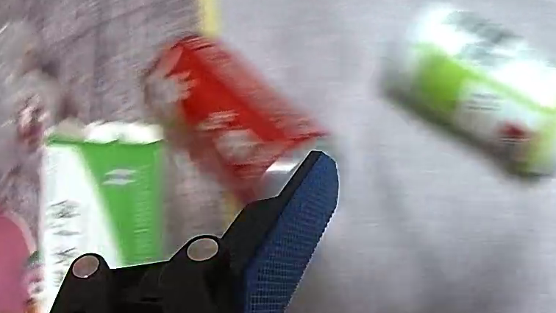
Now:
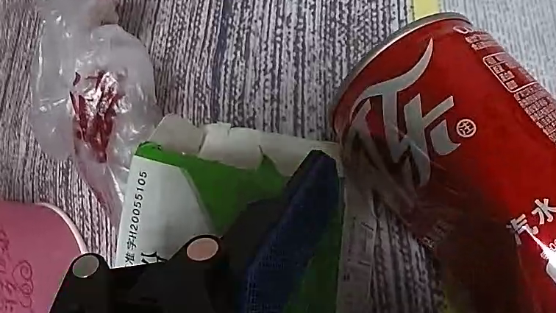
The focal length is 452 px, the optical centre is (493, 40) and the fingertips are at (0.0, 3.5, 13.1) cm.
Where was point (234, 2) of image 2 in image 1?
[106, 53]
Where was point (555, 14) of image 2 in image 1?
[287, 24]
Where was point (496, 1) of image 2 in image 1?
[249, 24]
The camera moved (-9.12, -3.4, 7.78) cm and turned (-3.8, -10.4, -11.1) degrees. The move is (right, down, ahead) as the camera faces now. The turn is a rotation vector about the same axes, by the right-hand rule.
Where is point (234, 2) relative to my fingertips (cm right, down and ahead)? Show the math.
Same point in image 1: (106, 53)
Lens distortion: too large to triangulate
Estimated depth: about 16.8 cm
Right of the camera: about -11.0 cm
Down from the camera: about -1.6 cm
From the fingertips = (right, down, depth) - fingertips = (-11.0, -1.6, 16.8) - (0.0, 3.5, 13.1) = (-11.0, -5.1, 3.7) cm
Would closing now pinch that exact spot? no
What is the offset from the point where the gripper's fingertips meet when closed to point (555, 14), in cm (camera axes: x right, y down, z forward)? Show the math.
Same point in image 1: (287, 24)
Lens distortion: too large to triangulate
Estimated depth: about 17.5 cm
Right of the camera = (x - centre x) * depth / focal length = (555 - 493) * 17.5 / 452 = 2.4 cm
Down from the camera = (y - centre y) * depth / focal length = (14 - 40) * 17.5 / 452 = -1.0 cm
From the fingertips = (right, down, depth) - fingertips = (2.4, -1.0, 17.5) - (0.0, 3.5, 13.1) = (2.4, -4.5, 4.4) cm
Would closing now pinch that exact spot? no
